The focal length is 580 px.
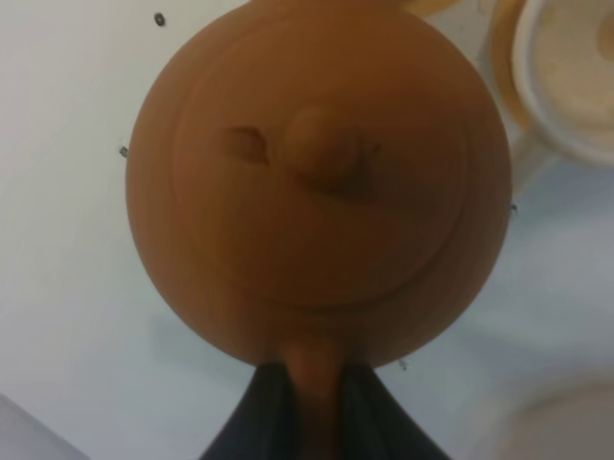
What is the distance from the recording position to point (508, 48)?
162mm

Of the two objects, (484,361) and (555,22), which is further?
(484,361)

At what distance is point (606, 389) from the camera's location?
0.687ft

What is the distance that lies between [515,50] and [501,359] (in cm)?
12.9

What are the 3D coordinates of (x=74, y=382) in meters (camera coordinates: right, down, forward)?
(-0.121, 0.081, 0.307)

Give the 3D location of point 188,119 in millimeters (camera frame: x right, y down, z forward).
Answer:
(-20, -19, 102)

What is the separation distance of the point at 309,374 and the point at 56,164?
0.653ft

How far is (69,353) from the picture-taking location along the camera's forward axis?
0.984 feet

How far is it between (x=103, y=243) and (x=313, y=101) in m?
0.194

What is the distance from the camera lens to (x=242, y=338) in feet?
0.345

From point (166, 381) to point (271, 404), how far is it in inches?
8.55

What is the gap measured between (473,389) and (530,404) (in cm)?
2.1

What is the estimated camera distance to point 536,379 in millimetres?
221

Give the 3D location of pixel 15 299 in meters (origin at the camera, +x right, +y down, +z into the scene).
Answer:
(-0.147, 0.037, 0.299)

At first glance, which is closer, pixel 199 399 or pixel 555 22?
pixel 555 22

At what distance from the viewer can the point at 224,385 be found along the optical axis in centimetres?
27.4

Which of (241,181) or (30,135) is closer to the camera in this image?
(241,181)

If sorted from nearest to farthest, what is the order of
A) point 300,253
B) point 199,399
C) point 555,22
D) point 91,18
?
point 300,253 → point 555,22 → point 91,18 → point 199,399

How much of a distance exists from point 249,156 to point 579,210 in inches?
5.11

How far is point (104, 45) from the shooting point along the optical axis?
0.733 ft

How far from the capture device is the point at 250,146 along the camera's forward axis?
0.099 metres

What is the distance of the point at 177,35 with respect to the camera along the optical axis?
211 millimetres

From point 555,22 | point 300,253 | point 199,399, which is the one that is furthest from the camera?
point 199,399
